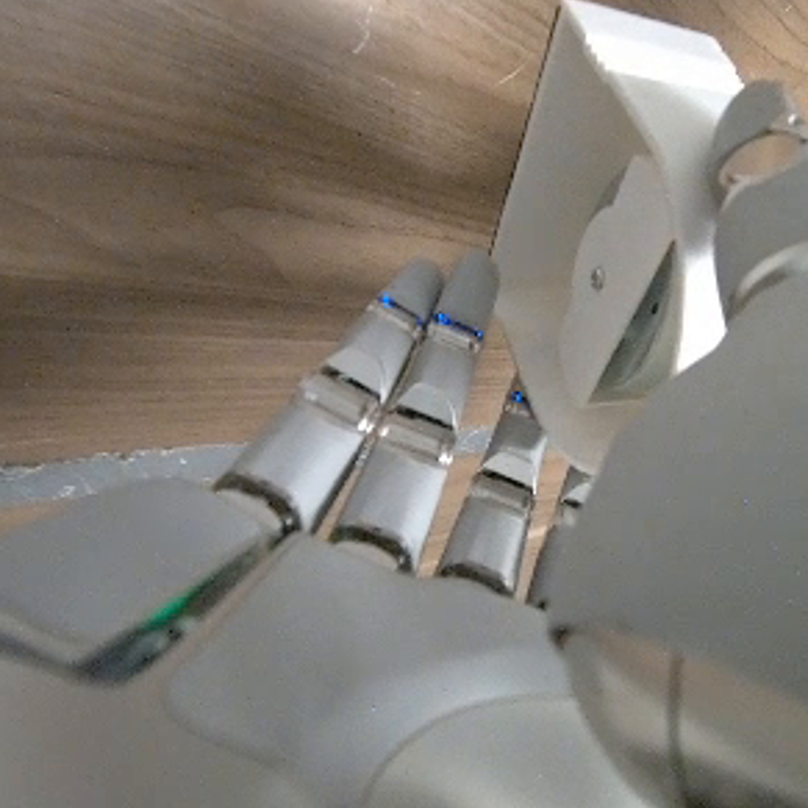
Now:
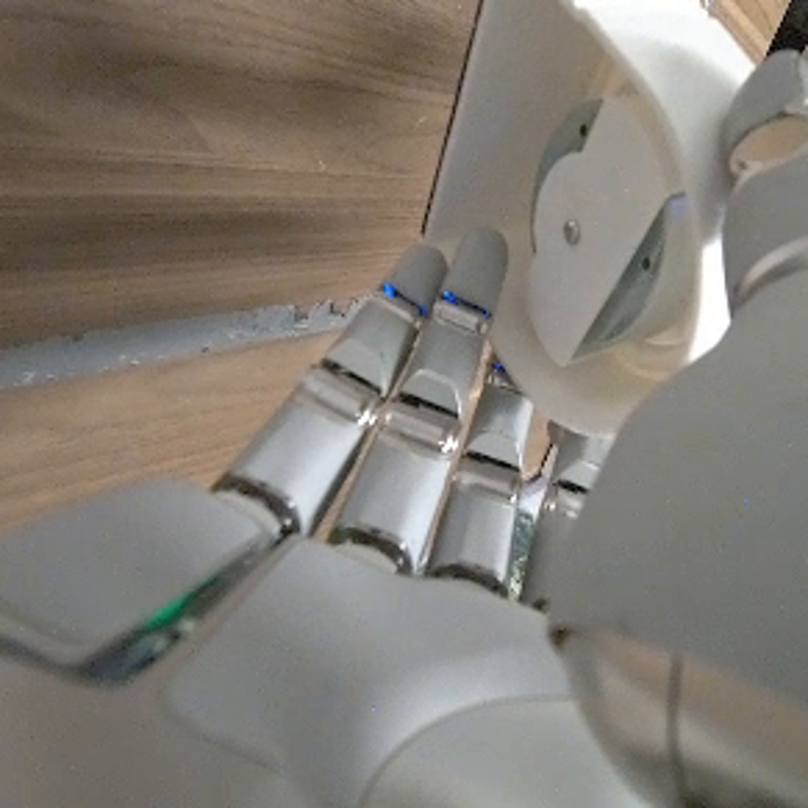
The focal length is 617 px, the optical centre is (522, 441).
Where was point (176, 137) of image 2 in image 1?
[256, 273]
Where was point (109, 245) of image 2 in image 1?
[172, 370]
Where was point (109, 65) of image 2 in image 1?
[199, 205]
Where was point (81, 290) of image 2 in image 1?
[137, 410]
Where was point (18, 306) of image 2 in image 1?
[69, 423]
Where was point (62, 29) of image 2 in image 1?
[158, 172]
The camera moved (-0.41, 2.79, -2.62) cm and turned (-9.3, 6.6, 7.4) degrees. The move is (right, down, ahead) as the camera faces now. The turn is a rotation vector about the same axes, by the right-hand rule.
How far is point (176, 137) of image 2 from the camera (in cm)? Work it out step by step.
Same point in image 1: (256, 273)
Lens distortion: small, but non-square pixels can throw off triangulation
Depth ≈ 24.2 cm
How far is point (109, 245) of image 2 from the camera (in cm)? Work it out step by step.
Same point in image 1: (172, 370)
Lens distortion: small, but non-square pixels can throw off triangulation
Depth ≈ 24.2 cm
